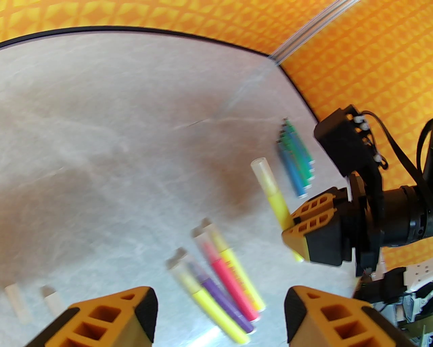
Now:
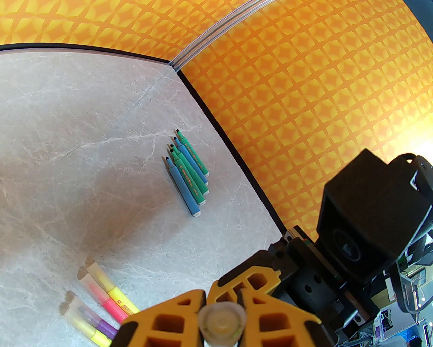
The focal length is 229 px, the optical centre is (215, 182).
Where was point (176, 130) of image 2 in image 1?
[284, 118]
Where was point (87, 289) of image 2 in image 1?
[199, 248]
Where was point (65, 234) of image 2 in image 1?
[186, 194]
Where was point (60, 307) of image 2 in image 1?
[167, 261]
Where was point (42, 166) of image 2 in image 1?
[165, 132]
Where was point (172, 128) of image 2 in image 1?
[280, 116]
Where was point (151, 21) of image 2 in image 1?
[252, 16]
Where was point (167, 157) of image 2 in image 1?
[279, 141]
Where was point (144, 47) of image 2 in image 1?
[246, 39]
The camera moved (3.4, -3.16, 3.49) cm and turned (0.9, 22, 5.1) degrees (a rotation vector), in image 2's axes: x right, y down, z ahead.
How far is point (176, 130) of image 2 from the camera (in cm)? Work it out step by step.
Same point in image 1: (284, 118)
Lens distortion: too large to triangulate
Estimated depth ≈ 48.8 cm
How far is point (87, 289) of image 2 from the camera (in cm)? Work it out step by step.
Same point in image 1: (199, 248)
Lens distortion: too large to triangulate
Estimated depth ≈ 19.2 cm
